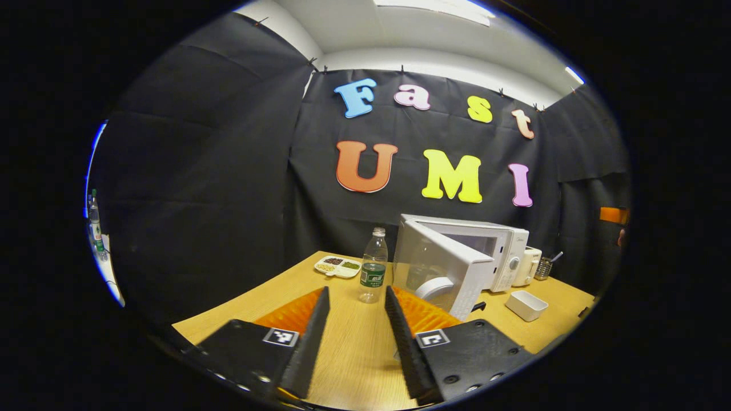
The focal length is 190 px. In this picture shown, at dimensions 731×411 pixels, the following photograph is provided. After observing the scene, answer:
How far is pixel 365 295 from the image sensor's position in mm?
388

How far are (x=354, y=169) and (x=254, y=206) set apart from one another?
50.1 centimetres

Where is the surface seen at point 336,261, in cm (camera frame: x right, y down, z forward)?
(-9.5, 22.1, 62.9)

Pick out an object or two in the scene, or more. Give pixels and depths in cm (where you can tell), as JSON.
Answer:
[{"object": "sectioned snack tray", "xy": [337, 265], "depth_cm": 59.1}, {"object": "water bottle", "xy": [373, 265]}]

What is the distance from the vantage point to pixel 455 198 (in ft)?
2.743

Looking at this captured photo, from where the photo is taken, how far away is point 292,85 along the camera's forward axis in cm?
74.4

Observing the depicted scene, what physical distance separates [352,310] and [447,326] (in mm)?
336

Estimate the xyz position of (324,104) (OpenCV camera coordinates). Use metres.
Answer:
(-0.227, -0.685, 0.889)

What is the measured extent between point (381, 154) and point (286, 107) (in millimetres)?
577

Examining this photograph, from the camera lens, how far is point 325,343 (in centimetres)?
22.0

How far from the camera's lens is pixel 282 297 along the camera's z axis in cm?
34.9

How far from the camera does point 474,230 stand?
1.334 ft

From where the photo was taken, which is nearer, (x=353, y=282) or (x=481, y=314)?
(x=481, y=314)

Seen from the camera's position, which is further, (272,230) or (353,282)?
(272,230)

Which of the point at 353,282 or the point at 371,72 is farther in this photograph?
the point at 371,72

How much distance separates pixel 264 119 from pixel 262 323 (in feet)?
2.896

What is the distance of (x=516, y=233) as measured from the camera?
37.3 centimetres

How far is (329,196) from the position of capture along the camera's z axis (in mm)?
848
